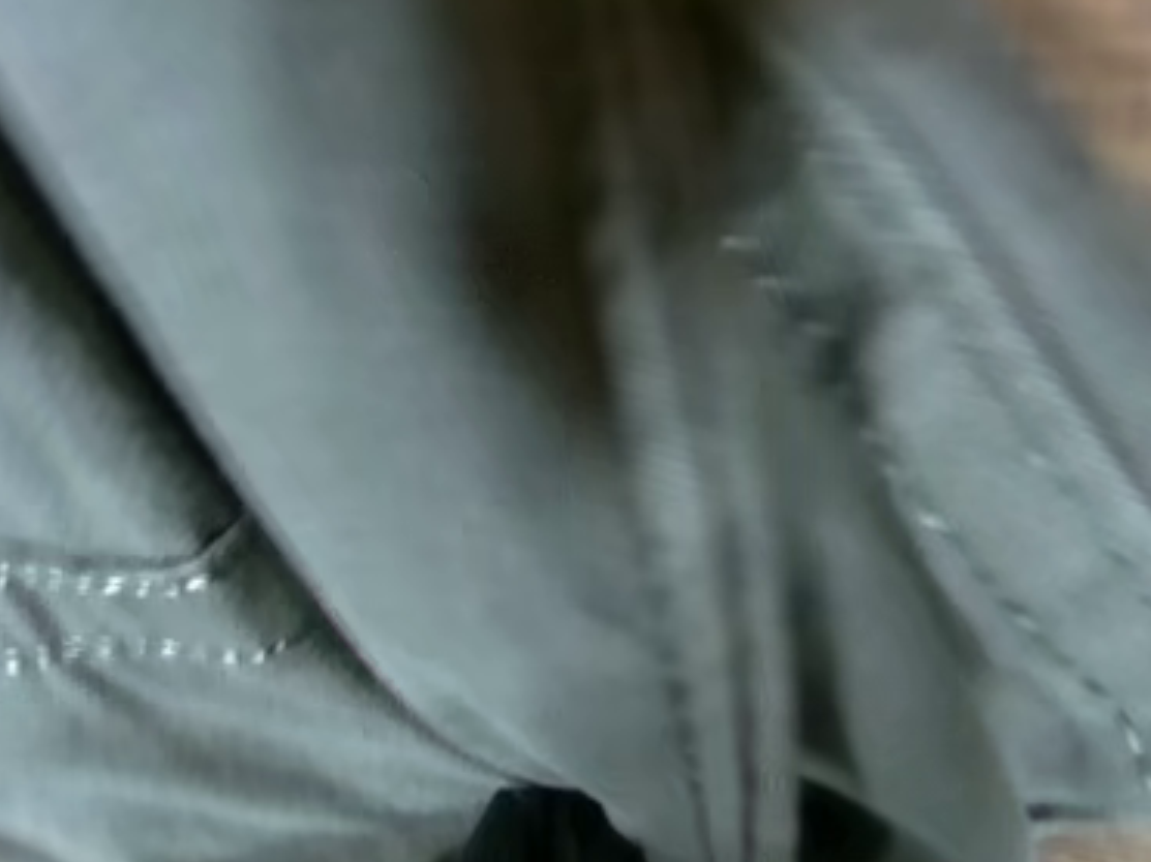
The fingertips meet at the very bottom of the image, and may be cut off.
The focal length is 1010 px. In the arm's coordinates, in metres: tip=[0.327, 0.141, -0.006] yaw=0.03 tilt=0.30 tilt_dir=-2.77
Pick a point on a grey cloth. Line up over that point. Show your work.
Grey cloth: pixel (122, 562)
Where the gripper would land: (566, 790)
Error right in the image ≈ -0.049 m
Error up in the image ≈ 0.015 m
Image right, in the arm's axes = (cos(yaw), sin(yaw)) = (cos(0.03), sin(0.03)) = (1.000, 0.030)
Image up, in the arm's axes = (-sin(yaw), cos(yaw)) = (-0.030, 1.000)
Move = error right × image right + error up × image up = -0.049 × (1.000, 0.030) + 0.015 × (-0.030, 1.000) = (-0.049, 0.014) m
Goal = tip + move = (0.327, 0.141) + (-0.049, 0.014) = (0.278, 0.155) m
Distance to move = √((-0.049)² + 0.014²) = 0.051 m
Already lined up (within 0.02 m)? 0.051 ≥ 0.02, so no
